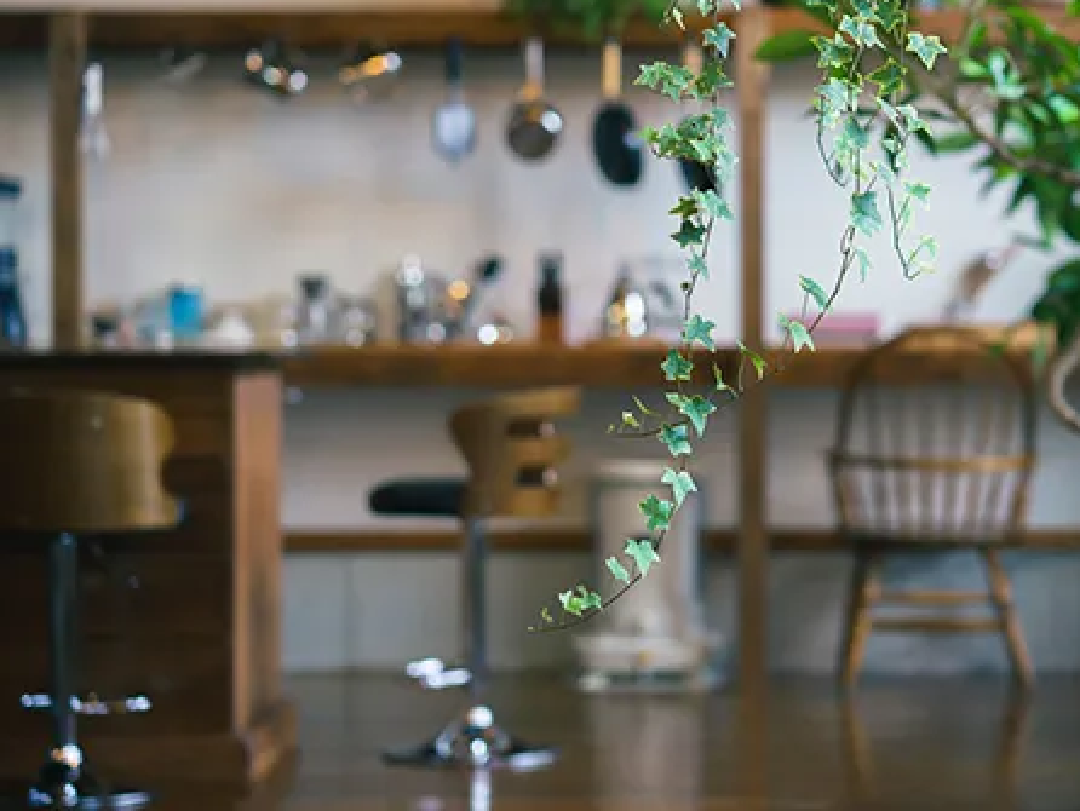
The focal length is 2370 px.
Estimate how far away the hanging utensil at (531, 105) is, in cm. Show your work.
Opposite edges: (542, 39), (515, 156)
True size ≈ 35.3 cm
Size in pixels = √((542 - 515)² + (156 - 39)²) = 120 px
Depth = focal length × true size / size in pixels = 2370 × 35.3 / 120 = 697.2 cm
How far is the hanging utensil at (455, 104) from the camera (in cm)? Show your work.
Opposite edges: (454, 40), (454, 160)
True size ≈ 35.6 cm
Size in pixels = 160 - 40 = 120 px
Depth = focal length × true size / size in pixels = 2370 × 35.6 / 120 = 703.1 cm
